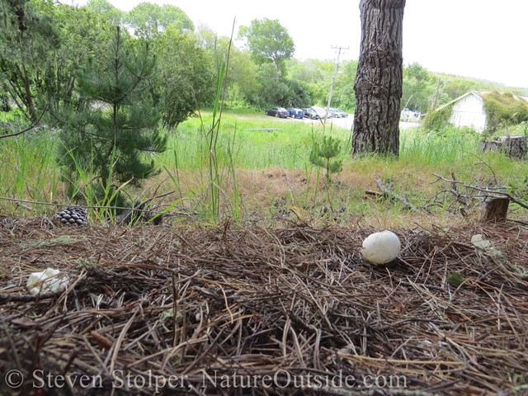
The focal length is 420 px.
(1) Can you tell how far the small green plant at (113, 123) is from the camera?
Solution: Around 351.5 cm
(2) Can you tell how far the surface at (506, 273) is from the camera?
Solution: Around 193.0 cm
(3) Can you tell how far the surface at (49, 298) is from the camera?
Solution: Around 151.4 cm
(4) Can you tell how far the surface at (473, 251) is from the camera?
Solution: Around 212.7 cm
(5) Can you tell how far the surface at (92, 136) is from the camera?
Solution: Around 354.7 cm
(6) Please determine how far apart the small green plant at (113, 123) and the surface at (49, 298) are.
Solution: Around 228.4 cm
